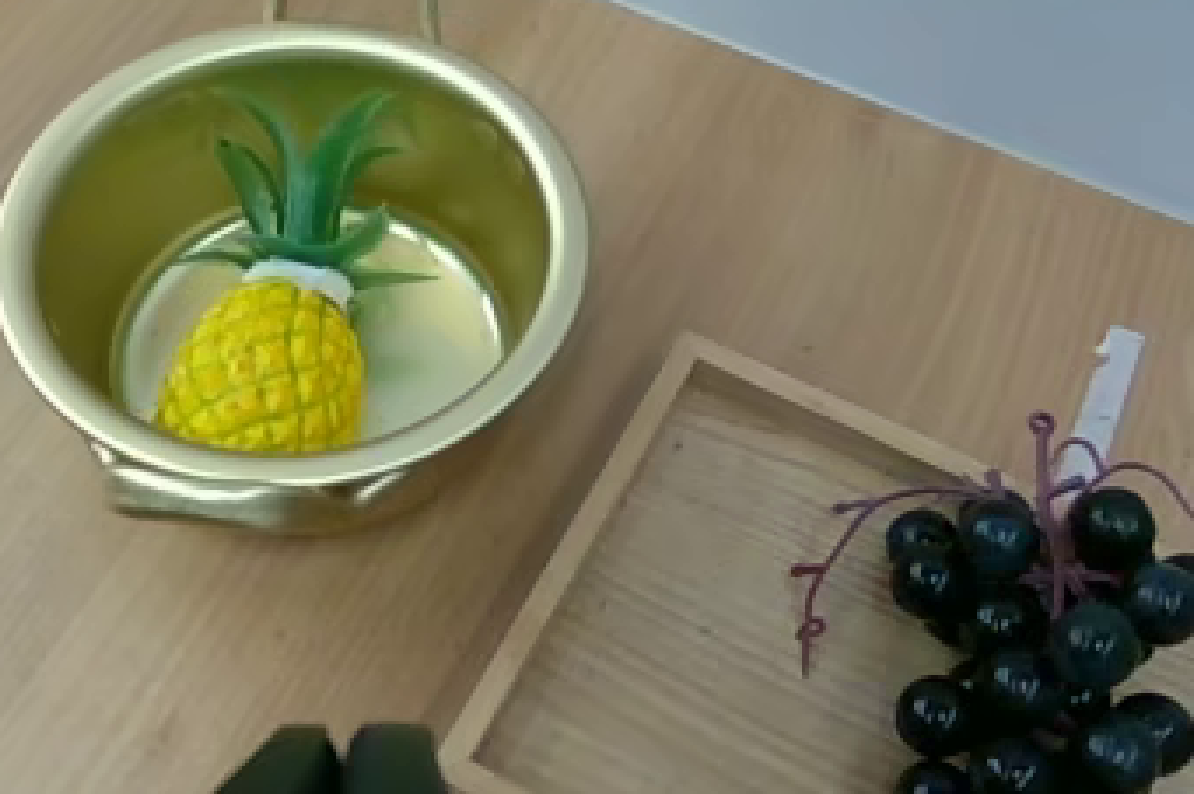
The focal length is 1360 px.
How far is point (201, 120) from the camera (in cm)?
43.0
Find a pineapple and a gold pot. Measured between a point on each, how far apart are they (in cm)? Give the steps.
Pineapple: at (264, 383), depth: about 36.9 cm
Gold pot: at (117, 190), depth: about 42.2 cm
Offset across the image: about 8.2 cm
Depth offset = 42.2 - 36.9 = 5.3 cm
Distance = sqrt(offset across the image^2 + depth offset^2) = sqrt(8.2^2 + 5.3^2) = 9.8 cm
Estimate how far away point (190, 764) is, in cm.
37.3
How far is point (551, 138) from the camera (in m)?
0.400
